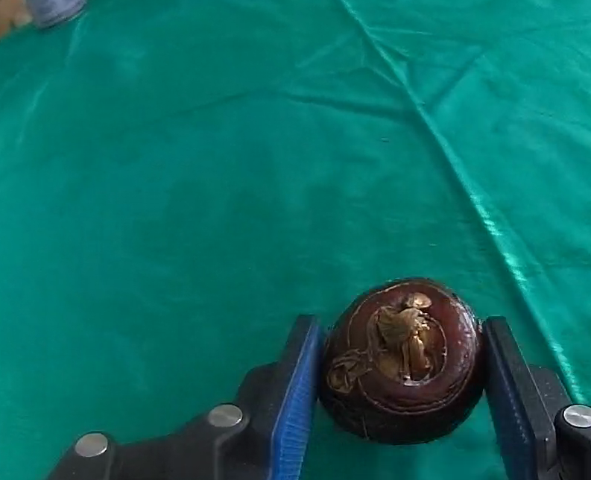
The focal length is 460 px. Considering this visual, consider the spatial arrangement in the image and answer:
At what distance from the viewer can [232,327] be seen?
0.156 meters

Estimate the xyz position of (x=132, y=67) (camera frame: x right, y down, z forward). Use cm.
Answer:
(-11.7, -11.4, 28.8)

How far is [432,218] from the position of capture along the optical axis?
16.5cm

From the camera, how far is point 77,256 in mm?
192

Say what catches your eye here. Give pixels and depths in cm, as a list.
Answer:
- dark fruit (402, 367): 9.8 cm
- green cloth (554, 133): 17.9 cm

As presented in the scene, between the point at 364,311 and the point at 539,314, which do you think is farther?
the point at 539,314

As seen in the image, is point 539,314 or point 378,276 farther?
point 378,276

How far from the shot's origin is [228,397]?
141mm

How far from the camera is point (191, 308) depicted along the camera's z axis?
16.4cm

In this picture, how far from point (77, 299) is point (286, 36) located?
0.645ft

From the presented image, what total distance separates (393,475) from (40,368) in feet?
0.452

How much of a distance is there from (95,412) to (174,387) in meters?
0.034

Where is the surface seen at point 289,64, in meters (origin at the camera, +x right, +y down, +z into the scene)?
(-0.006, -0.098, 0.248)

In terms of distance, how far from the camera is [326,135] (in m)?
0.205

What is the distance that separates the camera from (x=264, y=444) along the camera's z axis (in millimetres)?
73

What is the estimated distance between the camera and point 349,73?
0.762ft

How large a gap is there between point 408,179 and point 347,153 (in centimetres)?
3.1
